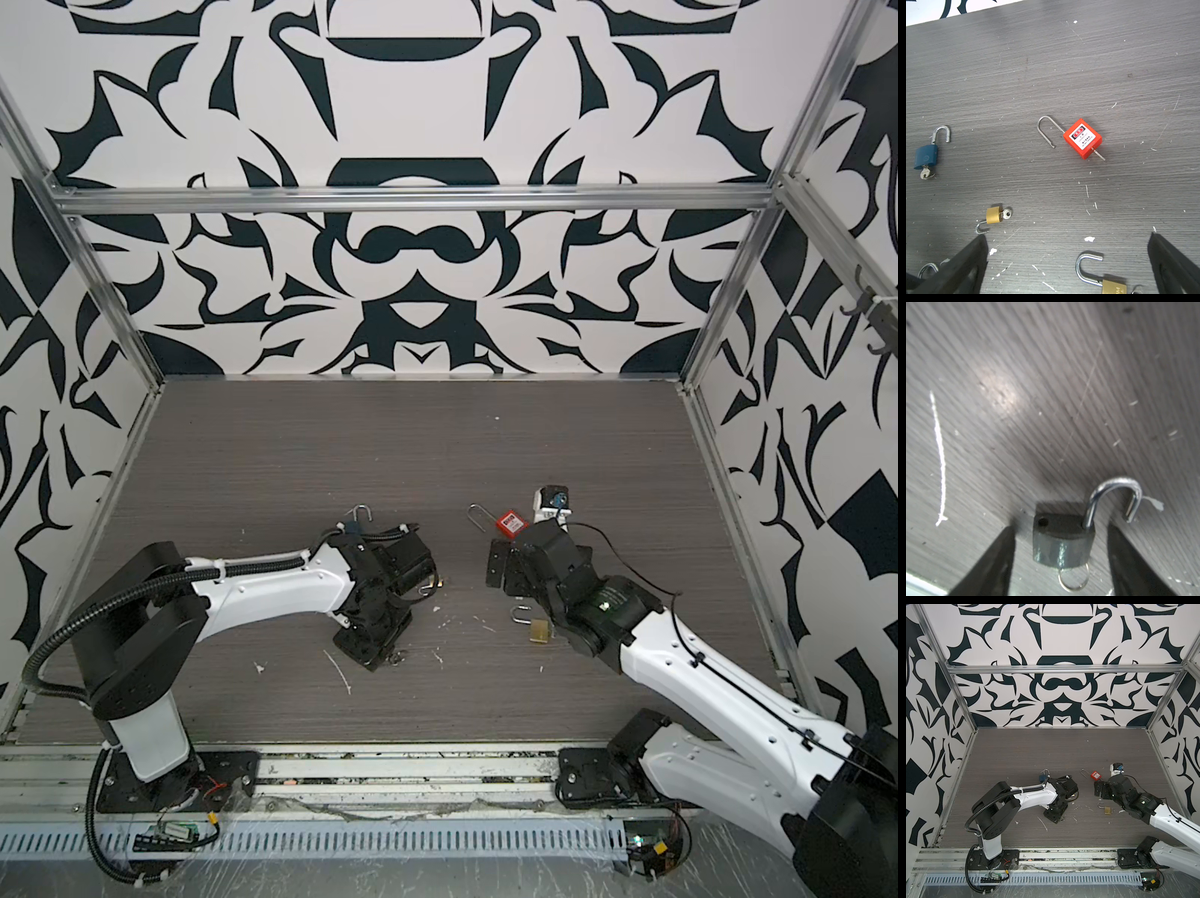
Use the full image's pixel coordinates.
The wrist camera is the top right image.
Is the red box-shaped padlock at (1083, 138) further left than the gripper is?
No
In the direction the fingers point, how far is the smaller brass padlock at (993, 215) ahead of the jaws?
~11.1 cm
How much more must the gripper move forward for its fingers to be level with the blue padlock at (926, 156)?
~19.5 cm
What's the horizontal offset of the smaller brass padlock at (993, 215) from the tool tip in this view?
Left by 10.7 cm
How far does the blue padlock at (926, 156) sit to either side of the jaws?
Left by 25.0 cm
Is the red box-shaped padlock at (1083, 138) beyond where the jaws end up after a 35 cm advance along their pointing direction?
No
